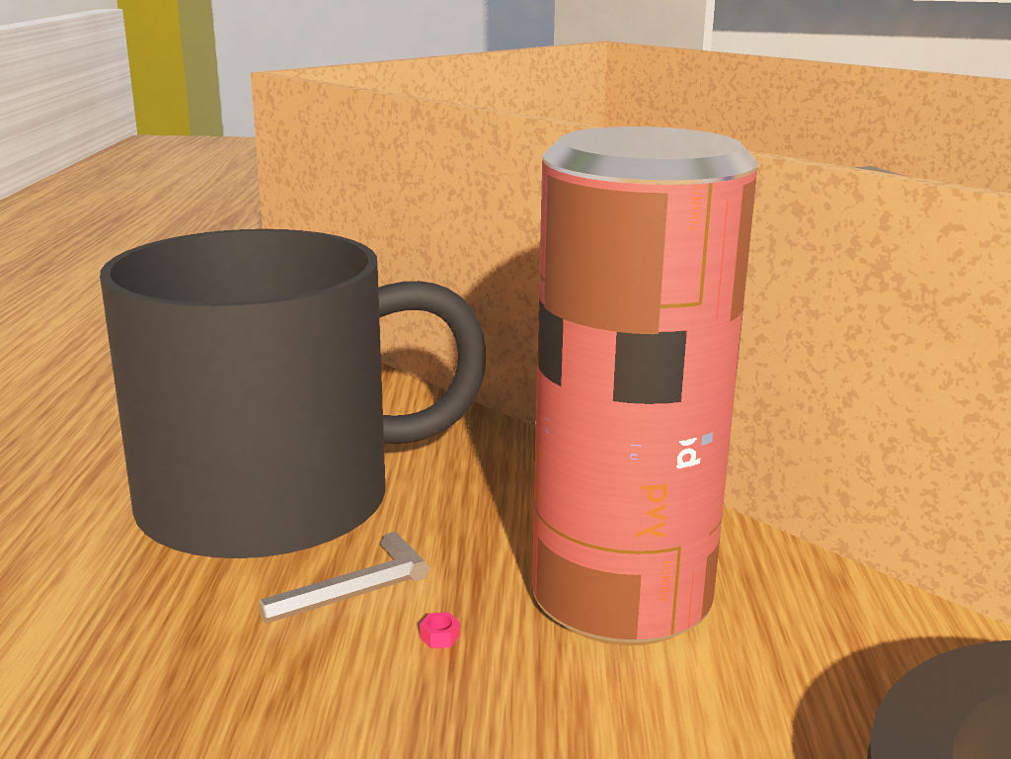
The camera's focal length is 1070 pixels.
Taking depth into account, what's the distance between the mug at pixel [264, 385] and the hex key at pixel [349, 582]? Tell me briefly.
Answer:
It comes to 0.063 m.
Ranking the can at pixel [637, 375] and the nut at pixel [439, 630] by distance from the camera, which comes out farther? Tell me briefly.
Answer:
It's the nut.
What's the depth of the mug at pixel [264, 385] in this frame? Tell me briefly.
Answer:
About 0.315 m.
